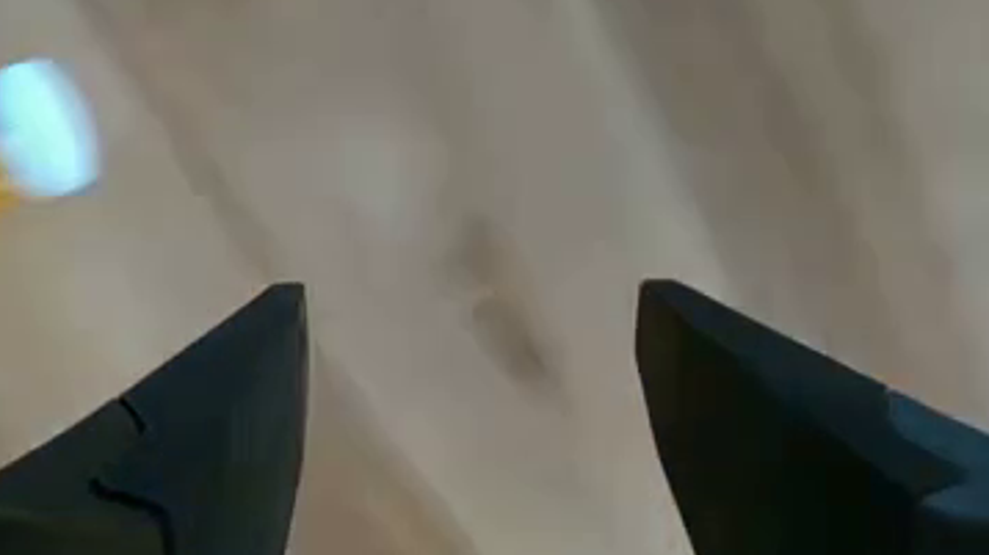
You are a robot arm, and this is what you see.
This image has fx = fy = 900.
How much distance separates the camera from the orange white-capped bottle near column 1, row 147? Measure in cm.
17.5
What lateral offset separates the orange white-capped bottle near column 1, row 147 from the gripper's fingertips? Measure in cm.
9.0 left
